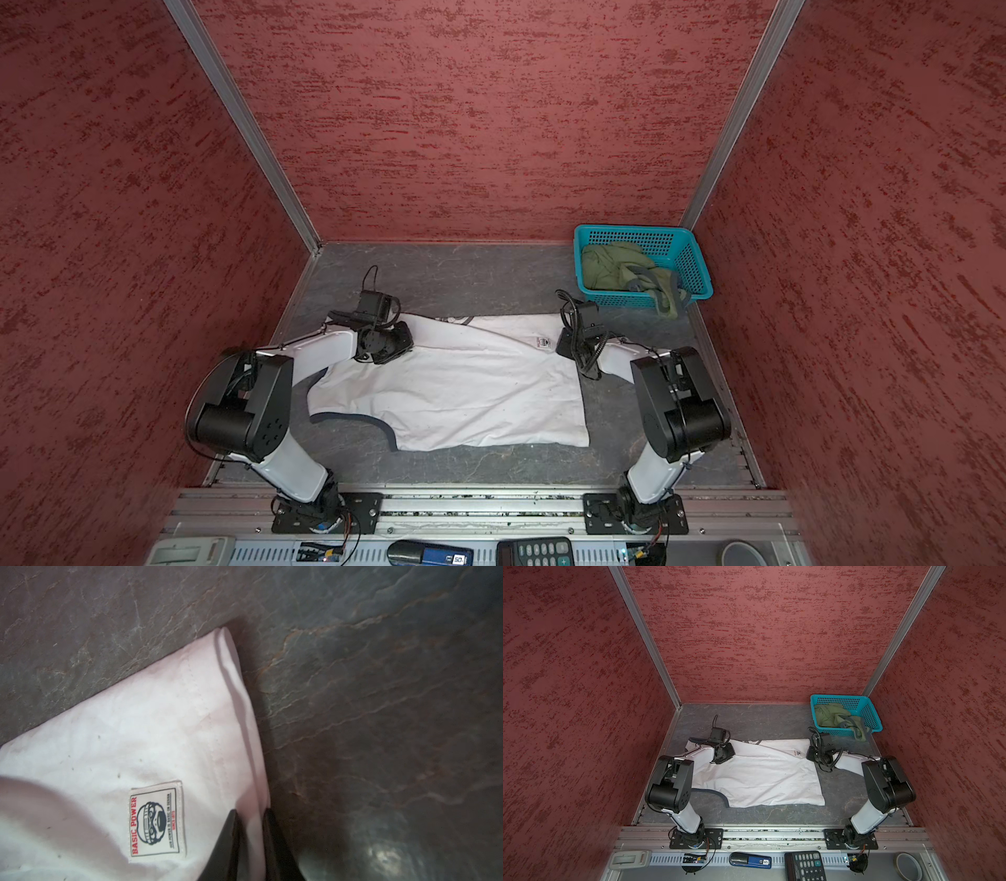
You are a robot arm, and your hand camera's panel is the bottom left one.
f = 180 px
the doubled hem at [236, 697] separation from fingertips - 6.2 cm
